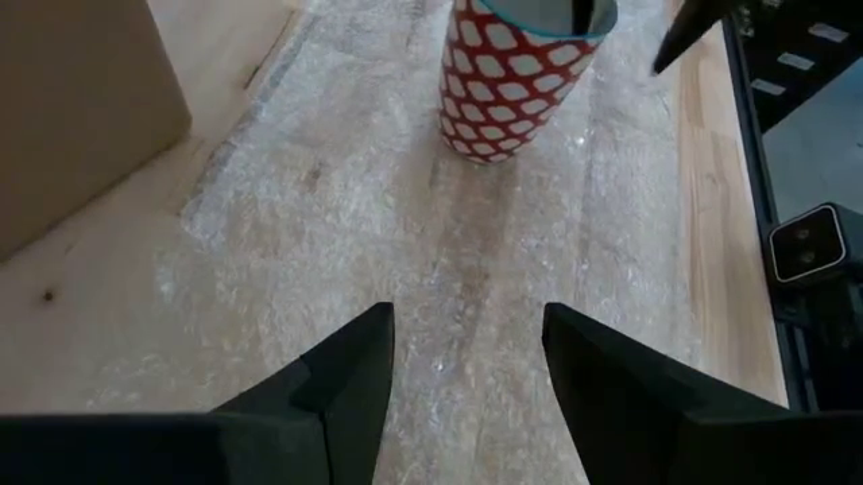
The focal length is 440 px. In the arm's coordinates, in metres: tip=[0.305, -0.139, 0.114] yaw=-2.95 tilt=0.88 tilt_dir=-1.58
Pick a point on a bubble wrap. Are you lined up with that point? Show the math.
Bubble wrap: pixel (445, 256)
Going straight down, the gripper lands at: (401, 401)
Gap right in the image ≈ 0.023 m
Gap up in the image ≈ 0.080 m
Image right, in the arm's axes = (cos(yaw), sin(yaw)) = (cos(-2.95), sin(-2.95)) = (-0.982, -0.190)
Image up, in the arm's axes = (-sin(yaw), cos(yaw)) = (0.190, -0.982)
Move = gap right · image right + gap up · image up = 0.023 · (-0.982, -0.190) + 0.080 · (0.190, -0.982) = (-0.007, -0.083) m
Target = tip + move = (0.305, -0.139) + (-0.007, -0.083) = (0.298, -0.222) m
Distance to move = √((-0.007)² + (-0.083)²) = 0.083 m
Lined up (within 0.02 m)? 0.083 ≥ 0.02, so no
